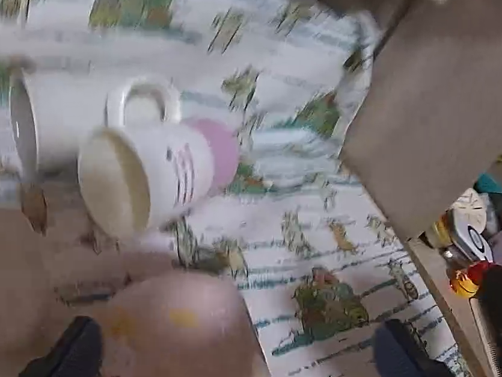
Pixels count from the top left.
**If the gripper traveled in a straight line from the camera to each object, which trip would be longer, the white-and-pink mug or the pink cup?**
The white-and-pink mug.

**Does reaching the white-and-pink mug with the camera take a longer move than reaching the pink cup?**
Yes.

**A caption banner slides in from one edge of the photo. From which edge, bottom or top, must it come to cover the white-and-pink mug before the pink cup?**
Top.

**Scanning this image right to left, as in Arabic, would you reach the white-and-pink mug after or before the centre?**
After.

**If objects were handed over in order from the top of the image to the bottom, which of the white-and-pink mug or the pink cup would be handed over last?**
The pink cup.

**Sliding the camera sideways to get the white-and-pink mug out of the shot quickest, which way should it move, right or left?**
Right.

